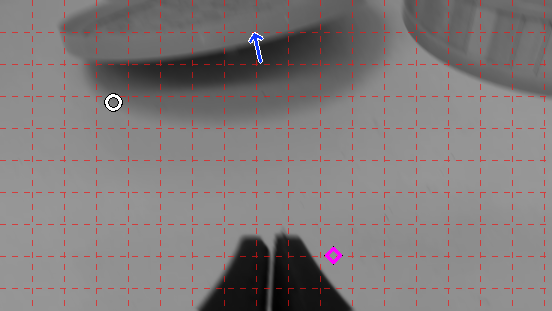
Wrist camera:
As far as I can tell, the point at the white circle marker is 34.9 centimeters from the camera.
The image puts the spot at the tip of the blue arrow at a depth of 28.0 centimeters.
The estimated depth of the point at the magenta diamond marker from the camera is 25.0 centimeters.
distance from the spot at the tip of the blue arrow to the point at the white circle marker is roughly 12.6 centimeters
